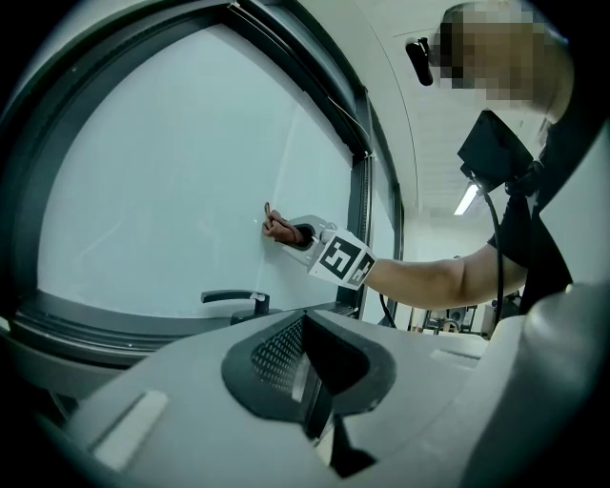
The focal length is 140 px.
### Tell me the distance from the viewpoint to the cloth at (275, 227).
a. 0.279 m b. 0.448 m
a

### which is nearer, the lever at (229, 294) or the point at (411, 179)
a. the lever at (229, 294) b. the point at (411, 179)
a

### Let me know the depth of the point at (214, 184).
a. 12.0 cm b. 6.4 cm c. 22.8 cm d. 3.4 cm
c

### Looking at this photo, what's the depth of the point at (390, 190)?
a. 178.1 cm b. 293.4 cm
a

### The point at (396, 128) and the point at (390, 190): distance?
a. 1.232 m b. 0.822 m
b

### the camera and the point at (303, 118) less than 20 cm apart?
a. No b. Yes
a

